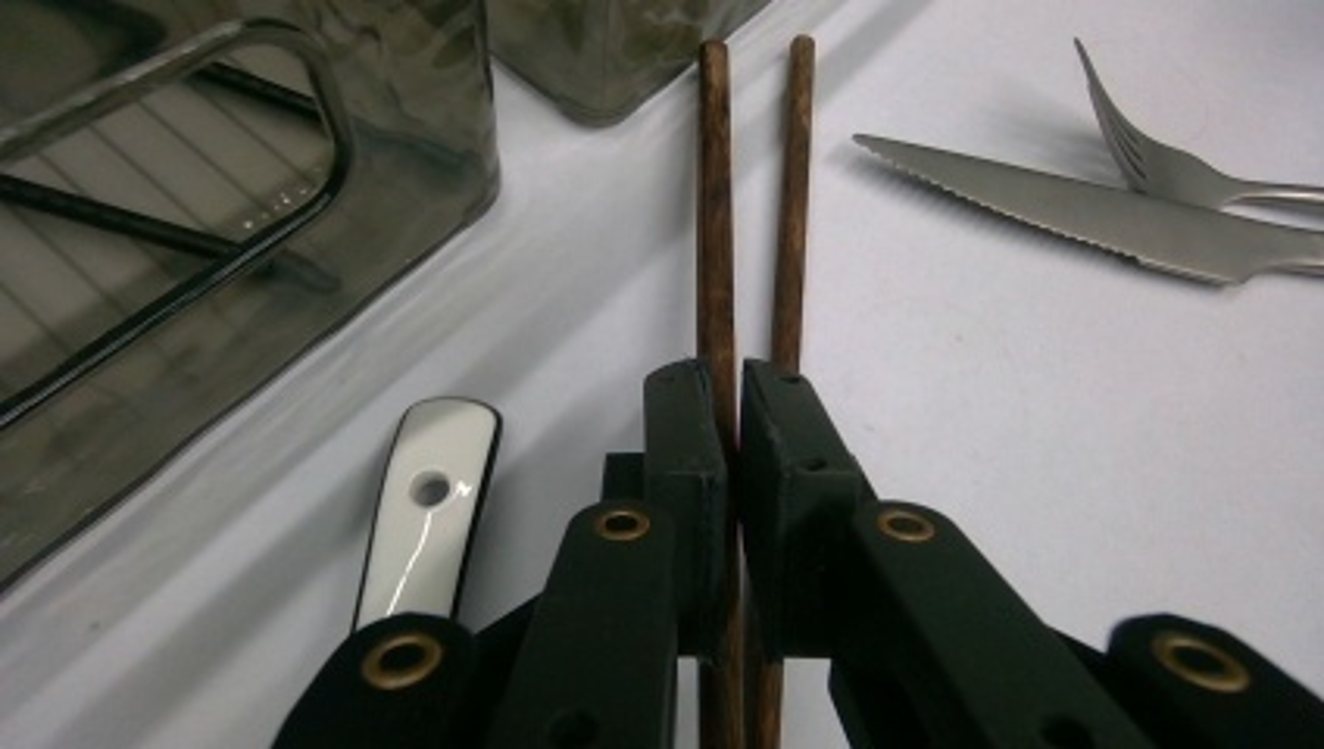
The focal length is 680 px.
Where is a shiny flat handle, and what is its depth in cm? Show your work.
Pixel: (423, 513)
Edge pixels: (379, 505), (472, 529)
Size in pixels = √((472 - 379)² + (529 - 505)²) = 96 px
Real size ≈ 1.5 cm
Distance from the camera = focal length · real size / size in pixels = 680 · 1.5 / 96 = 10.6 cm
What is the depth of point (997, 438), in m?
0.139
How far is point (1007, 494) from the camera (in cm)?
13.4
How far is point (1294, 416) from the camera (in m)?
0.151
